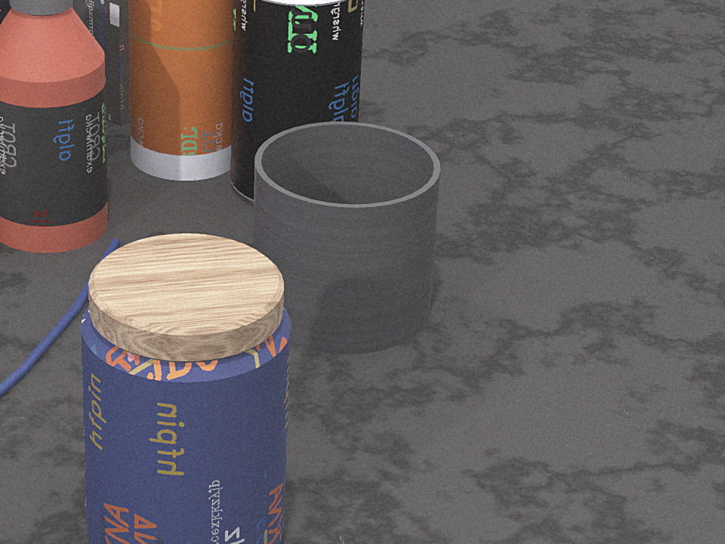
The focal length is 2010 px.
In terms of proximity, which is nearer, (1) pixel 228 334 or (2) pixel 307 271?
(1) pixel 228 334

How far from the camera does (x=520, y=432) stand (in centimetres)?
88.3

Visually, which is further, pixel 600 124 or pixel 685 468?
pixel 600 124

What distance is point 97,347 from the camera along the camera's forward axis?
0.739 m

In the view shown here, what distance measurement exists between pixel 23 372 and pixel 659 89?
470mm

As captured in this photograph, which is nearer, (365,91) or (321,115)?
(321,115)

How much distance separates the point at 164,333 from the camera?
71.9 centimetres

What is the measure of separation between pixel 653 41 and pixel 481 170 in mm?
220

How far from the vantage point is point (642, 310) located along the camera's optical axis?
97.8 cm

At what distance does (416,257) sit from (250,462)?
19.6 centimetres

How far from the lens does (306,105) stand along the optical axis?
1.011m

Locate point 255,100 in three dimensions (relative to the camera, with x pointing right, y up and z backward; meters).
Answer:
(-0.054, 0.086, -1.017)

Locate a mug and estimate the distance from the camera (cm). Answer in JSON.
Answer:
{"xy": [349, 248], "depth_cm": 90.2}

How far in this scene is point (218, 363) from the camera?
0.730m

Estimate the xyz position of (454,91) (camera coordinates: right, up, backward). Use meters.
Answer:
(0.054, 0.106, -1.183)

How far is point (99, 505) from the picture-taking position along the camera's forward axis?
0.773 m

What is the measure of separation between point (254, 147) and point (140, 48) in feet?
0.264

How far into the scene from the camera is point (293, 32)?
990 mm
